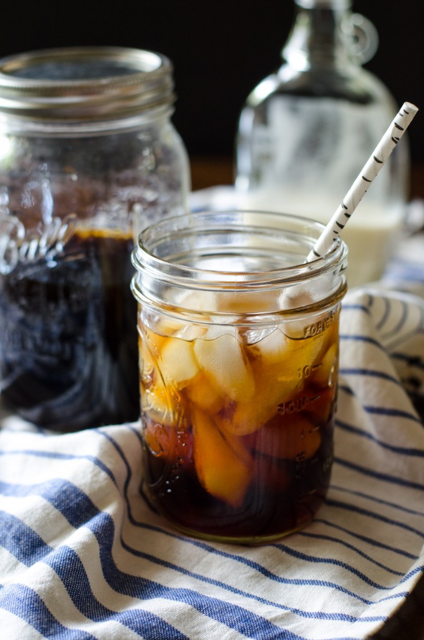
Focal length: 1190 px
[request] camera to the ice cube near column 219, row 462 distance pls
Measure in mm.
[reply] Roughly 478 mm from the viewpoint.
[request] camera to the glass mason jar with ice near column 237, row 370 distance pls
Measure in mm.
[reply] Roughly 465 mm from the viewpoint.
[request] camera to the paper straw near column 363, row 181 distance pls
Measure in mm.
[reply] Roughly 466 mm from the viewpoint.
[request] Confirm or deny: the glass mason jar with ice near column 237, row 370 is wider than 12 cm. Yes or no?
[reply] no
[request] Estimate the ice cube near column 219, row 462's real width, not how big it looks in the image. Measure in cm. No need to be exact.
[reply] I'd put it at 2 cm.
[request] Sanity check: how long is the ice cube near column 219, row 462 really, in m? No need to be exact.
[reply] Looks like 0.04 m.
